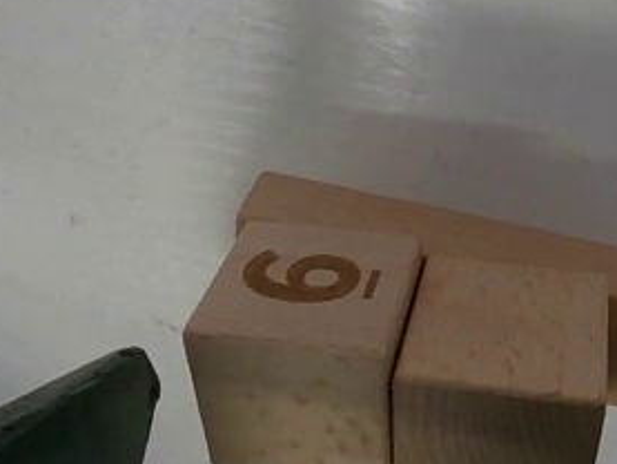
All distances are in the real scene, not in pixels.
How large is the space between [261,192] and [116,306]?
0.05m

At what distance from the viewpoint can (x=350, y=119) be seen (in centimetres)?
14.9

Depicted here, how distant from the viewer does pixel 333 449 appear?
0.432 ft

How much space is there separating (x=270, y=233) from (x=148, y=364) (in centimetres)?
3.3

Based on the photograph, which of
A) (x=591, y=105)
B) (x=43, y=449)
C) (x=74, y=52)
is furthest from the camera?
(x=74, y=52)

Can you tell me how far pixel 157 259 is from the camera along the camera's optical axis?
0.589 ft

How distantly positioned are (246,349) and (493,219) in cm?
5.3

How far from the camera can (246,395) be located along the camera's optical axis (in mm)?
130

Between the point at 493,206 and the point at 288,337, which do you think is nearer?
the point at 288,337

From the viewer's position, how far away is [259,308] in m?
0.13

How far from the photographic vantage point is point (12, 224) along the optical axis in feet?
0.61

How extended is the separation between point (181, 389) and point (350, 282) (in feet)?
0.27

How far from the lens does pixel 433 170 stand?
151mm

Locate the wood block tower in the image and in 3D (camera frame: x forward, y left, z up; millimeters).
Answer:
(399,373), at (121, -13, -20)

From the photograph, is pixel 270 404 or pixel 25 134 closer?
pixel 270 404

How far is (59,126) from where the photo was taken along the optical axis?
167mm

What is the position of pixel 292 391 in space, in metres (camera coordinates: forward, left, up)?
(0.127, 0.002, -0.023)

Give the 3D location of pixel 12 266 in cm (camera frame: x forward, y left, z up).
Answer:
(19.2, 6.1, -0.7)
